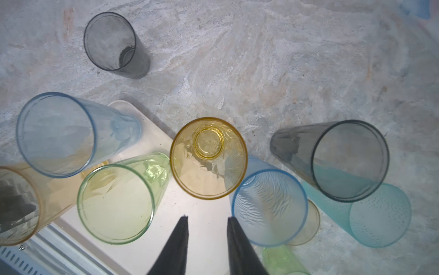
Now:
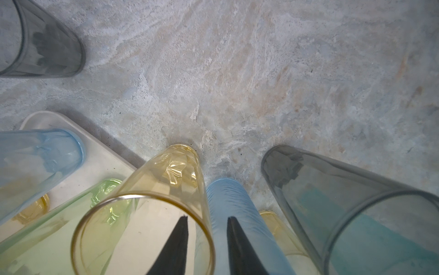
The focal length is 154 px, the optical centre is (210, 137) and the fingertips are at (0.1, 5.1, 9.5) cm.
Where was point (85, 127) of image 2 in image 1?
[144, 113]
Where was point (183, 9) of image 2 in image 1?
[215, 37]
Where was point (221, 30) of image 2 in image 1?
[240, 49]
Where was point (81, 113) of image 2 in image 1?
[142, 104]
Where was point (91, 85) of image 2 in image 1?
[151, 84]
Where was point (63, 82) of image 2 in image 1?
[132, 82]
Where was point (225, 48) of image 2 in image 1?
[242, 60]
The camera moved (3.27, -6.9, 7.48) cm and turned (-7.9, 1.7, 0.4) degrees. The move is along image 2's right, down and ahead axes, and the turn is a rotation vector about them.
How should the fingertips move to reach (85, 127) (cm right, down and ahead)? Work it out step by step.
Match in image 1: (144, 113)
Lens distortion: small
With the camera's turn undone = (144, 113) rotated by (7.9, -1.7, -0.4) degrees = (136, 91)
Parallax in x = 136 − 85 = 51 px
Pixels from centre = 136 − 210 = -74 px
Depth = (focal length × move right − pixels from centre × move ahead) / parallax = (154 × 3.27 − (-74) × 7.48) / 51 = (503.58 − (-553.52)) / 51 = 1057.1 / 51 = 20.7 cm
Right of the camera ≈ -16.6 cm
Down from the camera ≈ -1.3 cm
From the fingertips = (right, down, depth) − fingertips = (-16.6, -1.3, 20.7) − (0.1, 5.1, 9.5) = (-16.7, -6.4, 11.2) cm
Between the fingers? no
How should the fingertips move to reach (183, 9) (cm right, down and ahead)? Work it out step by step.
Match in image 1: (215, 37)
Lens distortion: small
With the camera's turn undone = (215, 37) rotated by (7.9, -1.7, -0.4) degrees = (210, 4)
Parallax in x = 210 − 183 = 27 px
Pixels from centre = 210 − 210 = 0 px
Depth = (focal length × move right − pixels from centre × move ahead) / parallax = (154 × 3.27 − 0 × 7.48) / 27 = (503.58 − 0) / 27 = 503.58 / 27 = 18.7 cm
Right of the camera ≈ -3.2 cm
Down from the camera ≈ -14.5 cm
From the fingertips = (right, down, depth) − fingertips = (-3.2, -14.5, 18.7) − (0.1, 5.1, 9.5) = (-3.3, -19.6, 9.2) cm
Between the fingers? no
